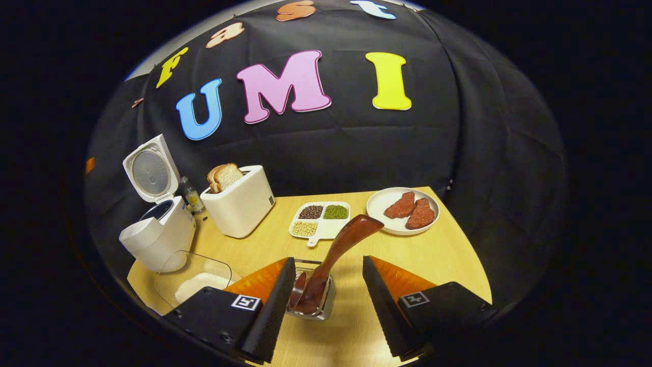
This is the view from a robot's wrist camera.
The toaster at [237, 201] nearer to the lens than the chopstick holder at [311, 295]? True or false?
False

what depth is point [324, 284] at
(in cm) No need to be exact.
17cm

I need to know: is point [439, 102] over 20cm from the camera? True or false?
True

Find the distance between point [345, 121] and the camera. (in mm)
557mm

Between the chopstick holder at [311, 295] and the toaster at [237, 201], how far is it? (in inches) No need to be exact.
13in

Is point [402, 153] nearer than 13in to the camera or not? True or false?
False

